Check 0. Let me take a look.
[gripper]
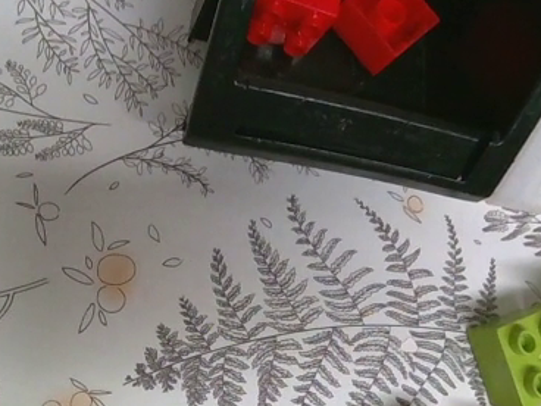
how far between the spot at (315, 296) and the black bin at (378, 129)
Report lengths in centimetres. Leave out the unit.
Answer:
6.8
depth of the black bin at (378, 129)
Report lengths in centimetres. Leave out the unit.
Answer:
19.8
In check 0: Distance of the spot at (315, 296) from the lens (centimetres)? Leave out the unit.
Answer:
22.1
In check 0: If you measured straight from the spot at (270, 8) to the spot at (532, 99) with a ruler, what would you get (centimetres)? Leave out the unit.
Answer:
9.8
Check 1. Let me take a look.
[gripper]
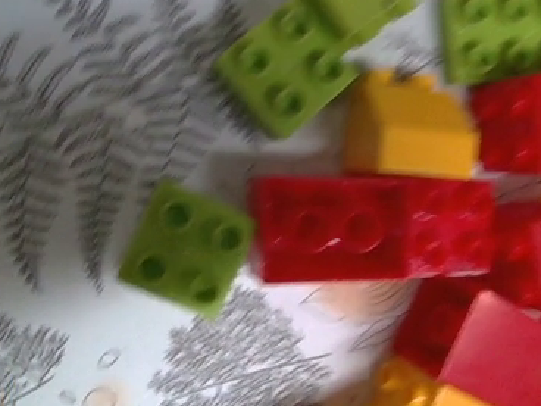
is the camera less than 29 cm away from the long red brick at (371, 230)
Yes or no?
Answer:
Yes.
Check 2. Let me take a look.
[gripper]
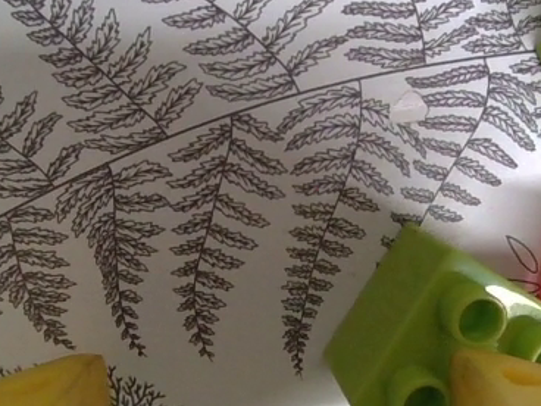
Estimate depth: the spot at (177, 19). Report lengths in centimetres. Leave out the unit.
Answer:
9.7
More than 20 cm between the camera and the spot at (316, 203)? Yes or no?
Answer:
No.
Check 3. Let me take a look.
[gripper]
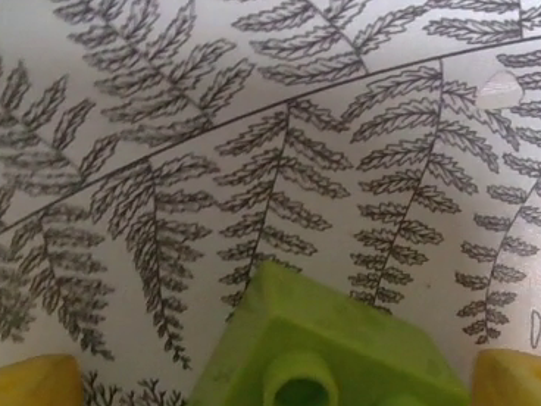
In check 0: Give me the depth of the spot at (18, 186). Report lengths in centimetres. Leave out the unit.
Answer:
19.3
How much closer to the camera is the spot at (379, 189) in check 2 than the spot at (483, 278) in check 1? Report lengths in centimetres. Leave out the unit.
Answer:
8.6
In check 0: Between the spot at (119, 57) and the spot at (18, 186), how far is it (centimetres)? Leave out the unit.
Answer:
6.1
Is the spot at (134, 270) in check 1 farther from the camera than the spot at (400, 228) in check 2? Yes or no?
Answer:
Yes.
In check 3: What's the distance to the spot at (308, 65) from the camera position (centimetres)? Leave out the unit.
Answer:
8.6
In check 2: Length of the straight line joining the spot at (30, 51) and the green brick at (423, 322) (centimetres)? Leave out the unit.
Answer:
7.9
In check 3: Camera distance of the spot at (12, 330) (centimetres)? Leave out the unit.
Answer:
9.4
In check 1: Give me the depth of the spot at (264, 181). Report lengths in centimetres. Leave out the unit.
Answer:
16.8
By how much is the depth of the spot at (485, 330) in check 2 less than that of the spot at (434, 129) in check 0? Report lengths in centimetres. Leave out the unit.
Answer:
10.7
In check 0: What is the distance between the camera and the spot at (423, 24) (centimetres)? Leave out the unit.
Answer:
23.6
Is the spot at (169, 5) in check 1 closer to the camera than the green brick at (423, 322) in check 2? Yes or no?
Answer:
No.
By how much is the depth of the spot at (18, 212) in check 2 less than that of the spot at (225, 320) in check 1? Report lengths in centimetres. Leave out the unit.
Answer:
9.0
